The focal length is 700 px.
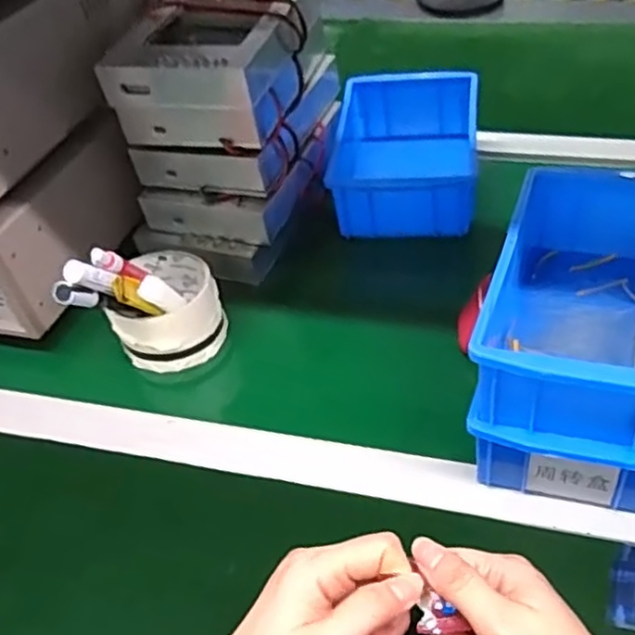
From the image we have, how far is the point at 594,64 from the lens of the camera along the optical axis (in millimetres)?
910

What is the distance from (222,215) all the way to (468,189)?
0.22 m

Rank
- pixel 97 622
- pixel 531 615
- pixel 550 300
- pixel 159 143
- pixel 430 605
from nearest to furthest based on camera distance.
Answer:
pixel 531 615 → pixel 430 605 → pixel 97 622 → pixel 550 300 → pixel 159 143

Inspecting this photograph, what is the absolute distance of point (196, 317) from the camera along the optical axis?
1.859 ft

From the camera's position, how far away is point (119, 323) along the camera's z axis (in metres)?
0.58

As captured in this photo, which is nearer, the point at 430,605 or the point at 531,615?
the point at 531,615

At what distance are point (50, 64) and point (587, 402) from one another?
18.78 inches

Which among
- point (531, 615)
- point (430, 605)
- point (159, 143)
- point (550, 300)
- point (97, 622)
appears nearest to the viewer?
point (531, 615)

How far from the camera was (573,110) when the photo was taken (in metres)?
0.85

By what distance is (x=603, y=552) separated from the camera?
0.40 m

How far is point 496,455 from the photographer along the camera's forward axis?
421 millimetres

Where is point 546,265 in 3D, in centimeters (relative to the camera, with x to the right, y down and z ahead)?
(16.8, -3.5, 50.6)

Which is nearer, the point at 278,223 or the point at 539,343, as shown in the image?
the point at 539,343

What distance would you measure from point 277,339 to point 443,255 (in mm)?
197

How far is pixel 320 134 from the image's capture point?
71.4 cm

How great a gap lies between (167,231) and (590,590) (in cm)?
48.3

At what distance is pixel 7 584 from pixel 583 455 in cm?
37.3

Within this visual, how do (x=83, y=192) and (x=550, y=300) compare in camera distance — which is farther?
(x=83, y=192)

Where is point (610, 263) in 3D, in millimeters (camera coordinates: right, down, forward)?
(214, -37, 500)

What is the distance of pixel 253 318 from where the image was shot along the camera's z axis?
725 millimetres

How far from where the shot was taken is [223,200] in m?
0.65

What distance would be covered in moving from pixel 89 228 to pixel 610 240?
0.43 m

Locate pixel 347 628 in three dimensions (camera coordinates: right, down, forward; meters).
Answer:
(0.013, 0.137, 0.289)
